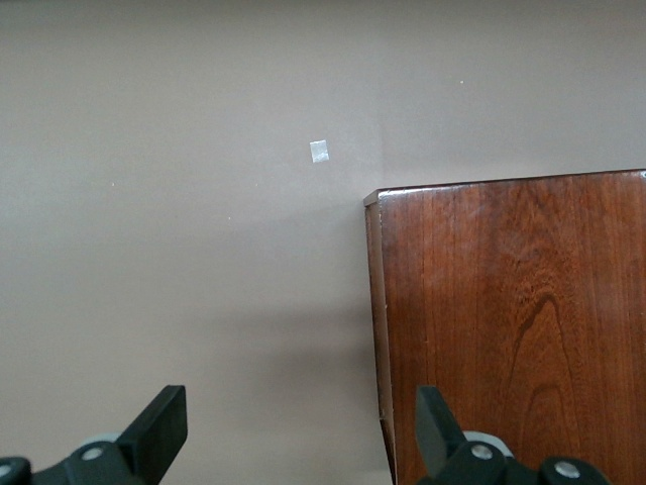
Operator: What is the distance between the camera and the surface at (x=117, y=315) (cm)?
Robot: Approx. 59.9 cm
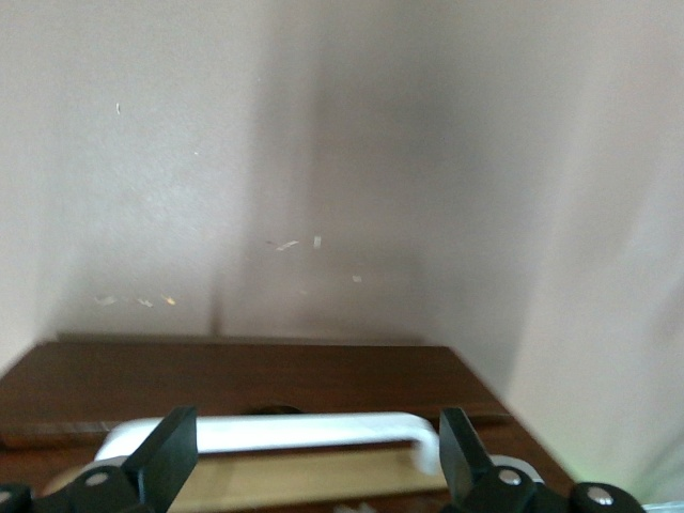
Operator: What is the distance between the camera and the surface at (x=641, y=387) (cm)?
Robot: Approx. 47.0 cm
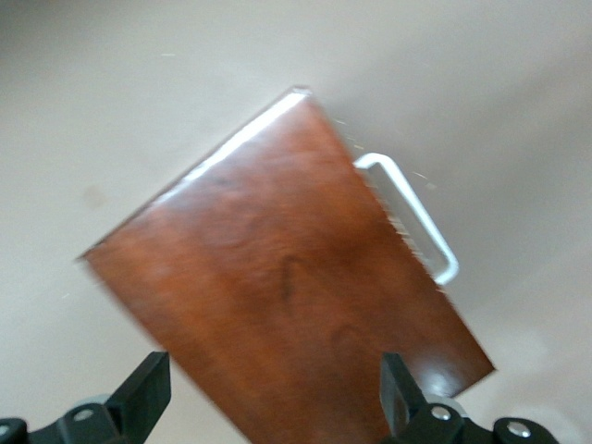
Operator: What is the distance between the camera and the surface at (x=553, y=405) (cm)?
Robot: Approx. 62.0 cm
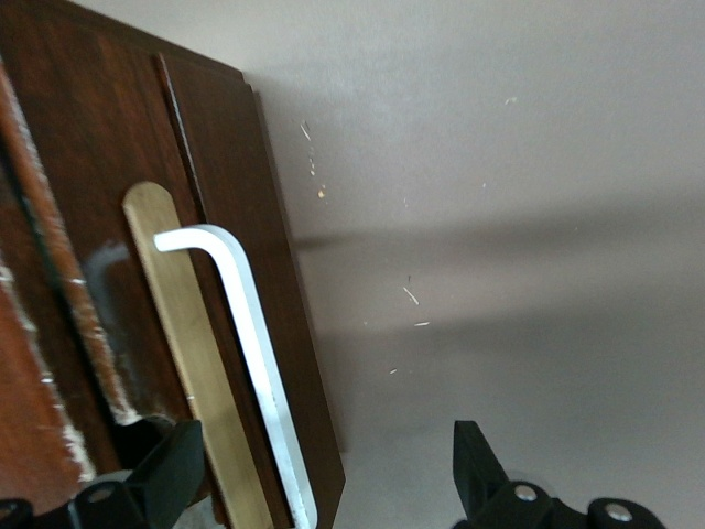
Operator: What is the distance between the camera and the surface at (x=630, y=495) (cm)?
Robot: Approx. 33.5 cm
